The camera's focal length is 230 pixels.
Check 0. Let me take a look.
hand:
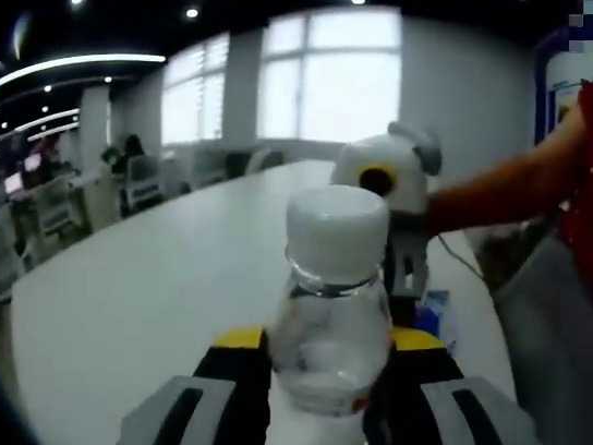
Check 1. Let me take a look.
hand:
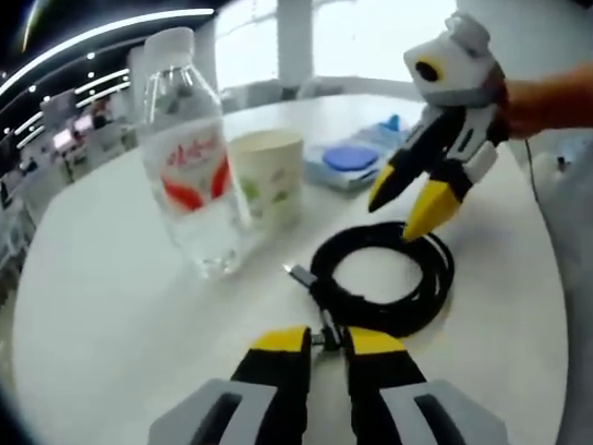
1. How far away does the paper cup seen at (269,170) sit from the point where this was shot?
Somewhere near 0.18 metres.
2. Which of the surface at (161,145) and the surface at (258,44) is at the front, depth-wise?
The surface at (161,145), I think.
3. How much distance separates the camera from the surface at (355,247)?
0.19 metres or so.
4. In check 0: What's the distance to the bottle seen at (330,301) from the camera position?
Roughly 0.07 metres from the viewpoint.
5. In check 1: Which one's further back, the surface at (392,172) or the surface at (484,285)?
Farther: the surface at (392,172)
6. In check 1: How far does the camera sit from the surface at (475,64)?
0.10 metres from the camera.
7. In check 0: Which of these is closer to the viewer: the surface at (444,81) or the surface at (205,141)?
It's the surface at (444,81).
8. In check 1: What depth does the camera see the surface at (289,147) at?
Roughly 0.18 metres.
